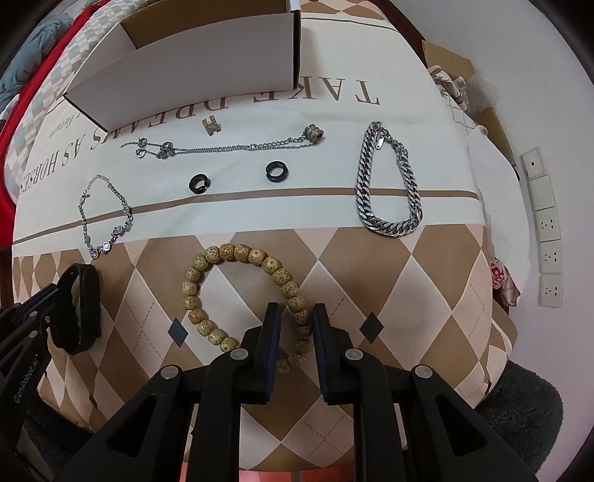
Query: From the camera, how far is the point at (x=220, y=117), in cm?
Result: 13.9 cm
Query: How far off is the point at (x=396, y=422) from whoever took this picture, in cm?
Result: 4.6 cm
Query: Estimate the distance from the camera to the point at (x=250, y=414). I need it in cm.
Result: 12.1 cm
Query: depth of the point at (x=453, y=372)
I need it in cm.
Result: 12.2 cm
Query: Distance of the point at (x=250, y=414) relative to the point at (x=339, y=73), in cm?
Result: 26.5 cm
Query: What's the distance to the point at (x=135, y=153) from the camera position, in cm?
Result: 13.6 cm
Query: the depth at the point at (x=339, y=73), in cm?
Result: 14.5 cm
